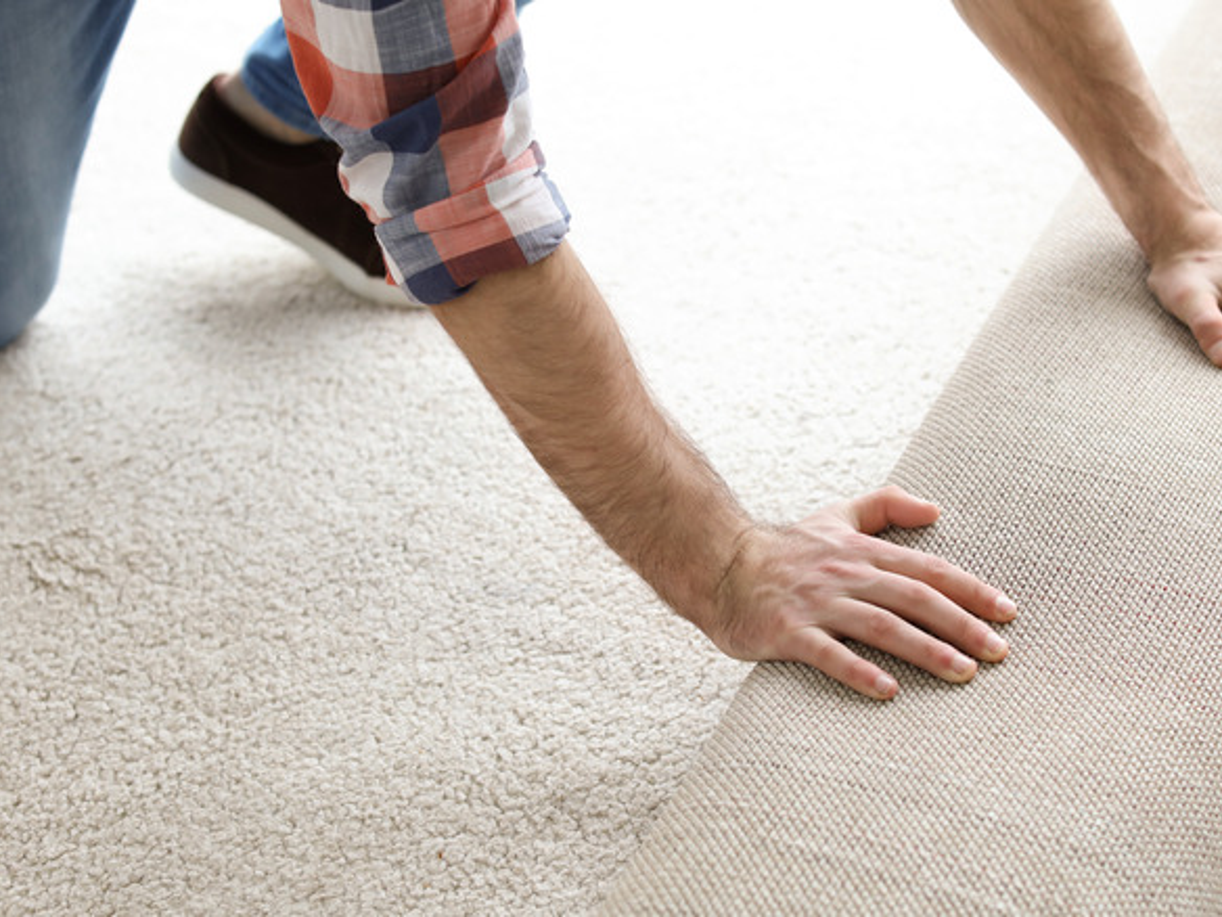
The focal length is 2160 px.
Query: Depth of the brown shoe at pixel (281, 193) from the viewer (meters)? Digits only.
Result: 1.60
